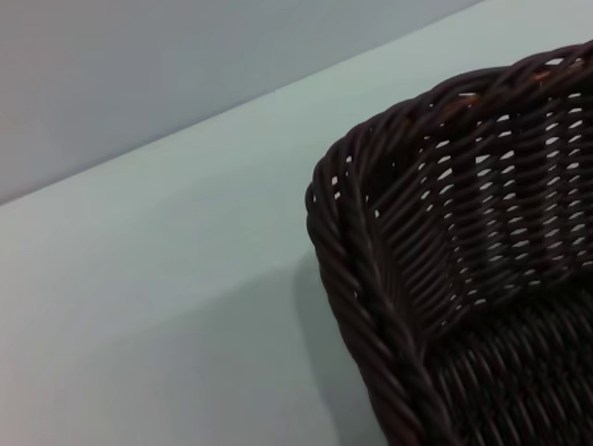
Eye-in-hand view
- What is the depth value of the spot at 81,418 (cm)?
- Approximately 38.4 cm
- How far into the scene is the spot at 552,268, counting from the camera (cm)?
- Approximately 39.3 cm
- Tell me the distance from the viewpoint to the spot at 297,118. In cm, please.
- Approximately 49.4 cm
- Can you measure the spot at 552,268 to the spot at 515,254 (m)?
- Approximately 0.024 m
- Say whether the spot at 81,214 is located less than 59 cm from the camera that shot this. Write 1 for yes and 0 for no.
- 1
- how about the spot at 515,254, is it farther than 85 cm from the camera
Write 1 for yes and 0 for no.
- 0
